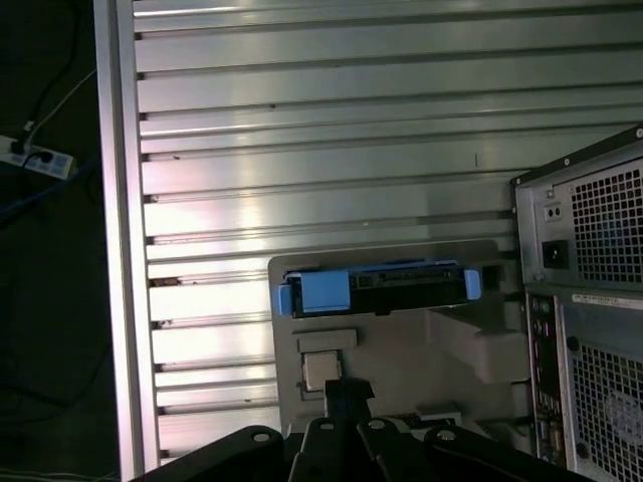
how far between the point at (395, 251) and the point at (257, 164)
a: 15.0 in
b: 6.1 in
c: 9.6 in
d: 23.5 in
b
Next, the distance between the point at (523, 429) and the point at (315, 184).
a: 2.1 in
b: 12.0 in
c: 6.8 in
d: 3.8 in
b
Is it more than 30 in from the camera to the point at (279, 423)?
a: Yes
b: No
b
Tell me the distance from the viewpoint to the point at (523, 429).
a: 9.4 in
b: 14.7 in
b
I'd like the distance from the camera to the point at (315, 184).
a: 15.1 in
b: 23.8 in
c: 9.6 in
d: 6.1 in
a
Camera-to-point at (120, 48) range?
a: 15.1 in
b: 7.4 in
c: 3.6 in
a
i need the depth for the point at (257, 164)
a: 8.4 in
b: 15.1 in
b
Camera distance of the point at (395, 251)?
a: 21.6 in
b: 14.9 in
b
